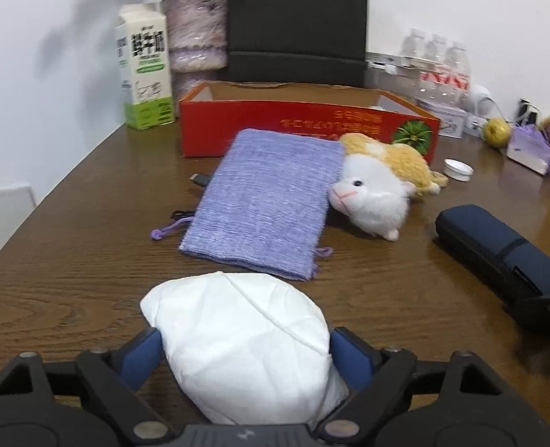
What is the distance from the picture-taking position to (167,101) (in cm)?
53.0

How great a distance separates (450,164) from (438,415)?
406mm

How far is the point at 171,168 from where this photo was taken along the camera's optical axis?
0.358 meters

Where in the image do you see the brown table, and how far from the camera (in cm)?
[73, 269], 19.7 cm

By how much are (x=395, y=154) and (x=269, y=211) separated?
13.8 centimetres

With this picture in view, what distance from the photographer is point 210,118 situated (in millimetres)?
358

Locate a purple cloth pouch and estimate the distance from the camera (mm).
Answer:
[262,199], 233 mm

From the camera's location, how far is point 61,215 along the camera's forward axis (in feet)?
0.863

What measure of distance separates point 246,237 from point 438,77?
671 mm

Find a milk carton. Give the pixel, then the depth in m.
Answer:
(143,72), 0.476 m

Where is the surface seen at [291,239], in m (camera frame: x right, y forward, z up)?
(0.011, 0.215, -0.010)

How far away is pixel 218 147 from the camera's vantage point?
1.242 ft

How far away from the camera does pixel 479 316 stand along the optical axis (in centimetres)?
17.8

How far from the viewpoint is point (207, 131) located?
36.7 centimetres

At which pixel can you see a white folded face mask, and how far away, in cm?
(240, 347), 12.9 cm

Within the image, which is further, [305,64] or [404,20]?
[404,20]

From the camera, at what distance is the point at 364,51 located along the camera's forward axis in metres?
0.537

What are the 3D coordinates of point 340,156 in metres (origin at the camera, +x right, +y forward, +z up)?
(0.055, 0.265, 0.056)

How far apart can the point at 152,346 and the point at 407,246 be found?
0.654ft

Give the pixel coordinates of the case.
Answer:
[503, 247]

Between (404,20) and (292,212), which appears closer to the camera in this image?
(292,212)

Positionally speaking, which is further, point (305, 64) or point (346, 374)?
point (305, 64)
